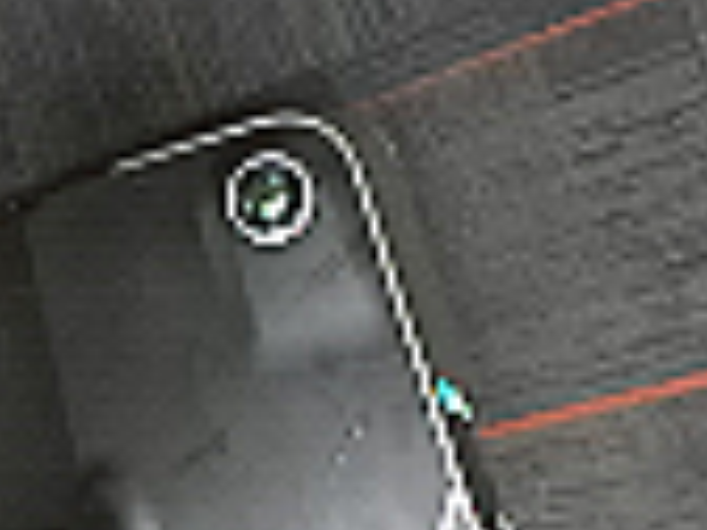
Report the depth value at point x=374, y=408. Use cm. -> 43.1 cm.
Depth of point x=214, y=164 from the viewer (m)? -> 0.460 m.
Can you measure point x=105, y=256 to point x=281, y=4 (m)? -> 0.372 m.
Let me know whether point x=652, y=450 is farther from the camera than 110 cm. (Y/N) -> N.
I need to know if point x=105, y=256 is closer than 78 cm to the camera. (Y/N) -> Y.
